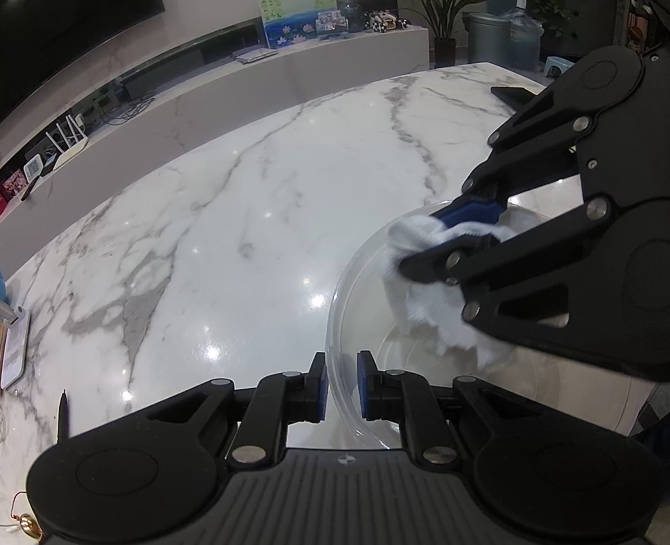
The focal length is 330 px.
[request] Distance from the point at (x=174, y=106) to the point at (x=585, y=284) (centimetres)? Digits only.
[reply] 138.7
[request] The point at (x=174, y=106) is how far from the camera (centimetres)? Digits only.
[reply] 105.7
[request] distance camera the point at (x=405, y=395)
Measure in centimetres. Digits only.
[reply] 9.2
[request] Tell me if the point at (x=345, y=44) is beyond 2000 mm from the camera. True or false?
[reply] false
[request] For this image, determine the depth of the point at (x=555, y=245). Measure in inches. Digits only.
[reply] 3.0
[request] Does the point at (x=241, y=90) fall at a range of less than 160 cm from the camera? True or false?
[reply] true
